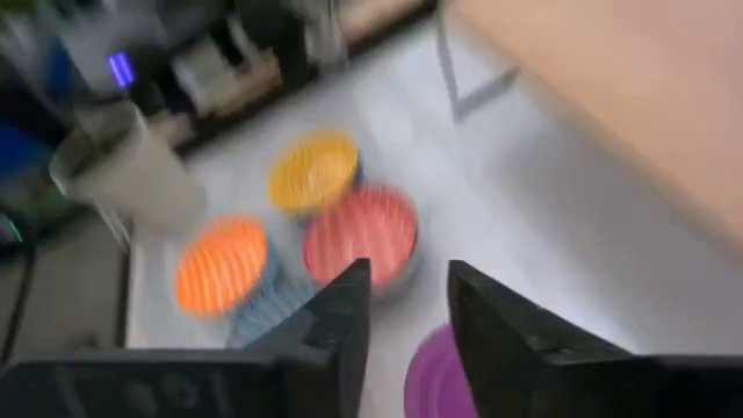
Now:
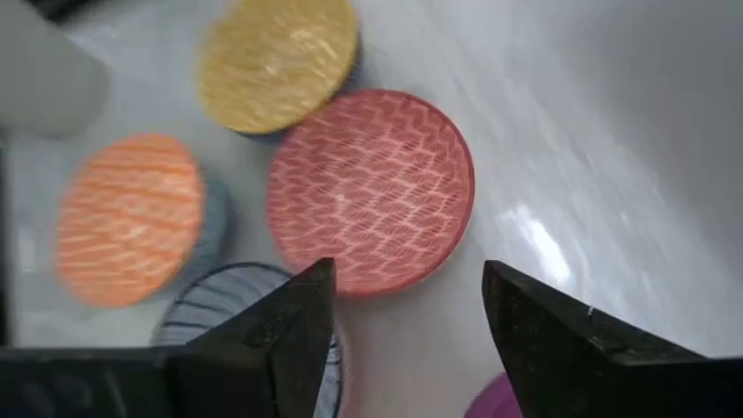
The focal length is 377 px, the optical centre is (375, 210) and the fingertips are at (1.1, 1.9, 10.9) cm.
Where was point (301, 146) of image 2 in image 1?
[326, 222]
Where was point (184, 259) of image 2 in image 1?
[252, 286]
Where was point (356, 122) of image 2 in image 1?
[359, 209]
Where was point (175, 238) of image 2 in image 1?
[248, 275]
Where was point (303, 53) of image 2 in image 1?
[327, 173]
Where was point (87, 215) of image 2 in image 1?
[196, 264]
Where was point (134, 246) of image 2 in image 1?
[222, 281]
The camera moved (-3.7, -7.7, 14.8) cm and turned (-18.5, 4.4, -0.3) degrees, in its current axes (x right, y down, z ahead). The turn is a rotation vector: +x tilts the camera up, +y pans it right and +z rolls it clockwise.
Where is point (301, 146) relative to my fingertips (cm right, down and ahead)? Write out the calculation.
In image 1: (326, 222)
Lens distortion: small
With the camera's turn undone = (326, 222) rotated by (18.5, -4.4, 0.3) degrees = (293, 96)
Shift in y = 96 − 146 = -50 px
Pixels from centre = 96 − 210 = -114 px
Depth = (focal length × move down − pixels from centre × move ahead) ÷ shift = (377 × (-7.7) − (-114) × 14.8) ÷ (-50) = (-2902.9 − (-1687.2)) ÷ (-50) = -1215.7 ÷ (-50) = 24.3 cm
Right of the camera = (x − centre x) × depth ÷ focal length = (301 − 375) × 24.3 ÷ 377 = -4.8 cm
Down from the camera = (y − centre y) × depth ÷ focal length = (146 − 210) × 24.3 ÷ 377 = -4.1 cm
From the fingertips = (right, down, depth) − fingertips = (-4.8, -4.1, 24.3) − (1.1, 1.9, 10.9) = (-5.9, -6.0, 13.4) cm
Between the fingers? no
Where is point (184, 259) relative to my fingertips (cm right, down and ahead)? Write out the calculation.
In image 1: (252, 286)
Lens distortion: small
With the camera's turn undone = (252, 286) rotated by (18.5, -4.4, 0.3) degrees = (221, 163)
Shift in y = 163 − 259 = -96 px
Pixels from centre = 163 − 210 = -47 px
Depth = (focal length × move down − pixels from centre × move ahead) ÷ shift = (377 × (-7.7) − (-47) × 14.8) ÷ (-96) = (-2902.9 − (-695.6)) ÷ (-96) = -2207.3 ÷ (-96) = 23.0 cm
Right of the camera = (x − centre x) × depth ÷ focal length = (184 − 375) × 23.0 ÷ 377 = -11.7 cm
Down from the camera = (y − centre y) × depth ÷ focal length = (259 − 210) × 23.0 ÷ 377 = 3.0 cm
From the fingertips = (right, down, depth) − fingertips = (-11.7, 3.0, 23.0) − (1.1, 1.9, 10.9) = (-12.8, 1.1, 12.1) cm
Between the fingers? no
